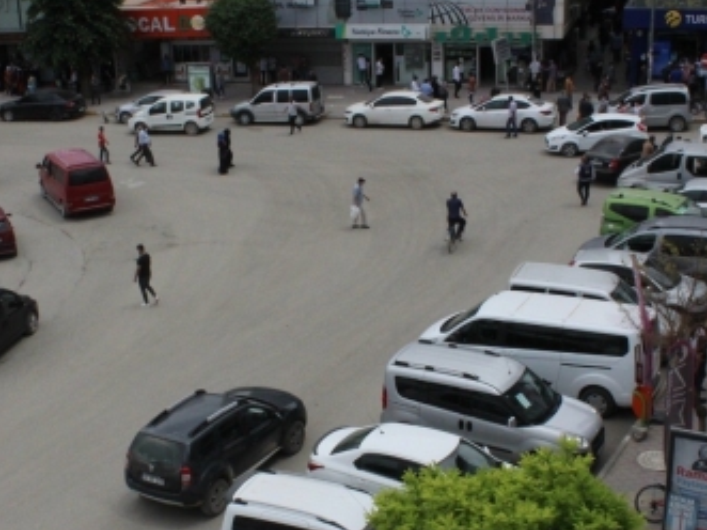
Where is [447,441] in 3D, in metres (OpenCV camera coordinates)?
(1.29, 2.43, 16.25)

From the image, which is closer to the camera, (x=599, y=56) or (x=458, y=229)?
(x=458, y=229)

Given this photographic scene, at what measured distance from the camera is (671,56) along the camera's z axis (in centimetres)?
4788

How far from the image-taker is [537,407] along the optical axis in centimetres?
1785

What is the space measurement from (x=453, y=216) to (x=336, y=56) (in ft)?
88.0

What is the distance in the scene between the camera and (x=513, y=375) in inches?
710

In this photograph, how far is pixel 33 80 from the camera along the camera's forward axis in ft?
175

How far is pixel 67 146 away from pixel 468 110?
1480cm

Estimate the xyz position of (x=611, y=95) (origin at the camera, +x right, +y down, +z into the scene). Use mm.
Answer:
(10273, -6752, 47698)

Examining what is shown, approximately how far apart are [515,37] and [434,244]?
22.6 meters

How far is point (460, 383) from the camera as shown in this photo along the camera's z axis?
58.7 feet

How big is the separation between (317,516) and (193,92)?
35340 millimetres

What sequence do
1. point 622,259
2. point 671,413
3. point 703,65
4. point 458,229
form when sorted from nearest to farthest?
point 671,413
point 622,259
point 458,229
point 703,65

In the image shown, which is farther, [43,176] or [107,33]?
[107,33]

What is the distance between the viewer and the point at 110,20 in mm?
51777

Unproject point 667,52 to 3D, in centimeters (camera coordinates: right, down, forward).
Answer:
(1251, -847, 4794)

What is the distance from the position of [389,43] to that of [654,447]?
35793 mm

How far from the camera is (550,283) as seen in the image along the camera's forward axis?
21452 millimetres

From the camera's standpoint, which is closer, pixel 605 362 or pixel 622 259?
pixel 605 362

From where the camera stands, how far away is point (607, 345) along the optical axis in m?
19.2

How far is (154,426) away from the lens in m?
17.3

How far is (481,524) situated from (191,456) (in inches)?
301

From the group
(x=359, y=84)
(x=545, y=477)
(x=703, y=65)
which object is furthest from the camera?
(x=359, y=84)
